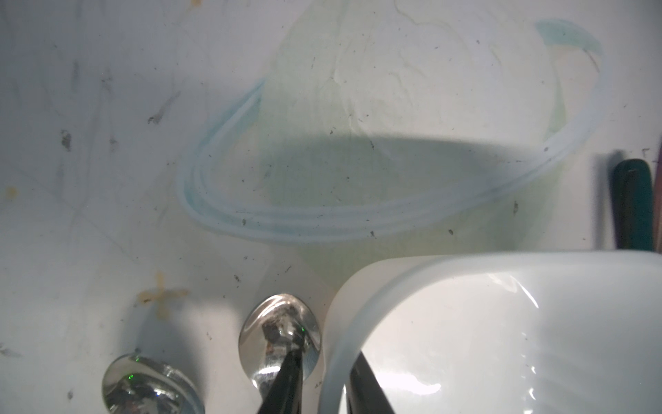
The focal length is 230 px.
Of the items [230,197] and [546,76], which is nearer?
[230,197]

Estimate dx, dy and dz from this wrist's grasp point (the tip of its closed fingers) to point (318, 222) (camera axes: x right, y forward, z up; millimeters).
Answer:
(-4, 35, 48)

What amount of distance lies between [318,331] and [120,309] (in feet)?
0.339

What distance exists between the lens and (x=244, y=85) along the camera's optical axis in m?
0.122

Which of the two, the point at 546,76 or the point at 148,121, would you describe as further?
the point at 546,76

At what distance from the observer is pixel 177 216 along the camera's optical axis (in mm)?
120

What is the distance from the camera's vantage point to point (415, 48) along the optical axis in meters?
0.133

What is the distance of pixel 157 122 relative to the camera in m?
0.118

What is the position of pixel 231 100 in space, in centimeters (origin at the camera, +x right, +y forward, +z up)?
(-4.9, 12.2, 5.8)

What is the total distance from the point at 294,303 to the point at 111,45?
0.501 feet

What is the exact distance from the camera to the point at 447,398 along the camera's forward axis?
5.31 inches

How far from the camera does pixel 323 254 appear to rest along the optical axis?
0.430 ft

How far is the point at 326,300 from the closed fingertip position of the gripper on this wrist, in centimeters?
3.7

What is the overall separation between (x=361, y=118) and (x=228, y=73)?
7.4 cm

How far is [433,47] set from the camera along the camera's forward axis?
0.135 m

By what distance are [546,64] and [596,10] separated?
0.048 meters

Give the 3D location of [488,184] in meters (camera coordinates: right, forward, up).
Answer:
(0.101, 0.143, 0.020)

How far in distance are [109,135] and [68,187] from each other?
30 mm

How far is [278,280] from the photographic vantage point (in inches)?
5.05

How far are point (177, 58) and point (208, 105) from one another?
0.084 ft

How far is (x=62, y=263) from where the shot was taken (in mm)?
114

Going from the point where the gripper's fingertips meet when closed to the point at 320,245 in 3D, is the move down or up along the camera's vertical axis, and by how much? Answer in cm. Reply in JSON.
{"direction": "up", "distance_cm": 3.6}

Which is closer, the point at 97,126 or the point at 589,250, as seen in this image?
the point at 97,126

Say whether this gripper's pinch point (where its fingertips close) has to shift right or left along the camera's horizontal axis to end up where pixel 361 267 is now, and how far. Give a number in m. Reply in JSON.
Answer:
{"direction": "right", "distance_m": 0.021}

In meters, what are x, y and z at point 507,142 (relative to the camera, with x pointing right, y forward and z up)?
(0.114, 0.144, 0.044)
